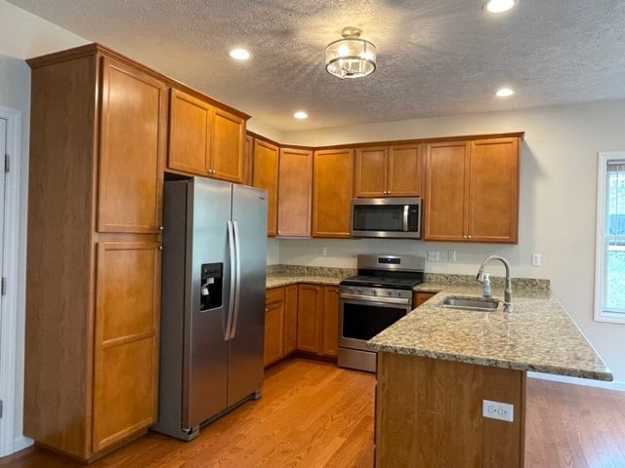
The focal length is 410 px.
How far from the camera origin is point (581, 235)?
153 inches

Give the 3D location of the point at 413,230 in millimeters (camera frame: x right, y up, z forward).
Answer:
(1035, 35, 4211)

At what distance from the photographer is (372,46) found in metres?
2.60

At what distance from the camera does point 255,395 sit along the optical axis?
3434 millimetres

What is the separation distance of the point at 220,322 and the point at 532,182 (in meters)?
3.25

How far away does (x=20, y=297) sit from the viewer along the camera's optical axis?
2.54 m

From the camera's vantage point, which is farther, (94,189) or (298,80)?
(298,80)

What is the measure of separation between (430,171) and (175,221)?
8.59ft

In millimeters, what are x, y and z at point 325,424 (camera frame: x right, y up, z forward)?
(97, -1401, 3018)

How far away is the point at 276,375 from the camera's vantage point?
4023 mm

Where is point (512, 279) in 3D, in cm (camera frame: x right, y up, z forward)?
(196, -45, 404)

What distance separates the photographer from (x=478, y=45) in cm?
269

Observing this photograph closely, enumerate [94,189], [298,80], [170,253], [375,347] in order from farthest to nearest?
[298,80] → [170,253] → [94,189] → [375,347]

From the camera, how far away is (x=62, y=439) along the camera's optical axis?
7.89 feet

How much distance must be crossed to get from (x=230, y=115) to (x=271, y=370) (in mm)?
2498

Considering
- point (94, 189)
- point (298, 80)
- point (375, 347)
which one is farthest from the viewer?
point (298, 80)

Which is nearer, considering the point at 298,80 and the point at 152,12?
the point at 152,12

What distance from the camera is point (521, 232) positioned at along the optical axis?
4094 mm

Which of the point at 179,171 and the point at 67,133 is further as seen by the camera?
the point at 179,171

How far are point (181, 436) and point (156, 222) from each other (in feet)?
4.68

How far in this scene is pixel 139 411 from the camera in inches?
104

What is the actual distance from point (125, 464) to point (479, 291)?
3.06m

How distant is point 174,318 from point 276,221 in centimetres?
203
